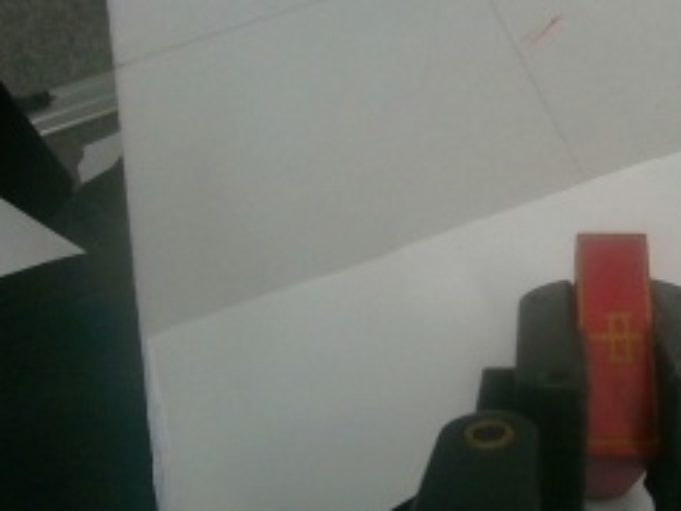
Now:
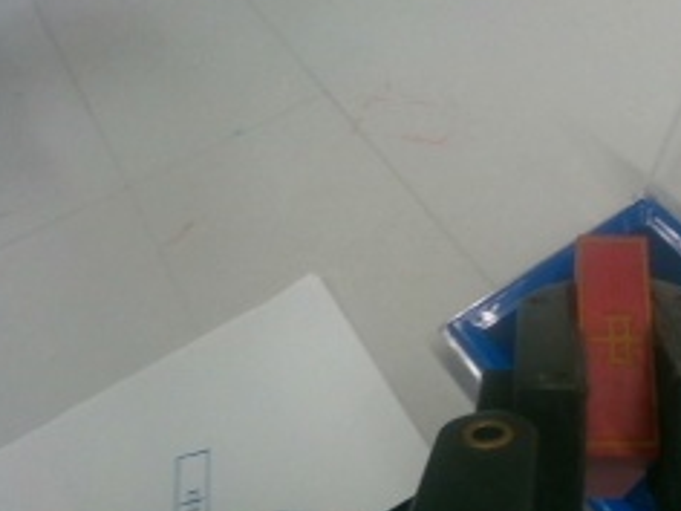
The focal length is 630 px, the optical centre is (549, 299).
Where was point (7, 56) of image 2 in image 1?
out of view
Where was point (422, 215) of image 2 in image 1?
out of view
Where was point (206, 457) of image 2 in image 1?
hidden
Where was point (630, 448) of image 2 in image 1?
on the gripper
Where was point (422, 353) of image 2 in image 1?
out of view
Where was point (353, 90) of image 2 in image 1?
out of view
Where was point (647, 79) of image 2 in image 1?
out of view
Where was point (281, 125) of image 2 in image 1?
out of view
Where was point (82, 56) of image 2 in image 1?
out of view
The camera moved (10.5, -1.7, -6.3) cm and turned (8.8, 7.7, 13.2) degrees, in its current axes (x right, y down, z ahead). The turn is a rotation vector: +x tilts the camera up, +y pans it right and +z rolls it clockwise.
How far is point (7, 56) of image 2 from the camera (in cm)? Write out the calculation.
In image 1: out of view, so can't triangulate
Depth by eye ≈ 31.3 cm
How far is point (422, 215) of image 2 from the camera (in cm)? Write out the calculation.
In image 1: out of view, so can't triangulate
Depth by eye ≈ 24.0 cm
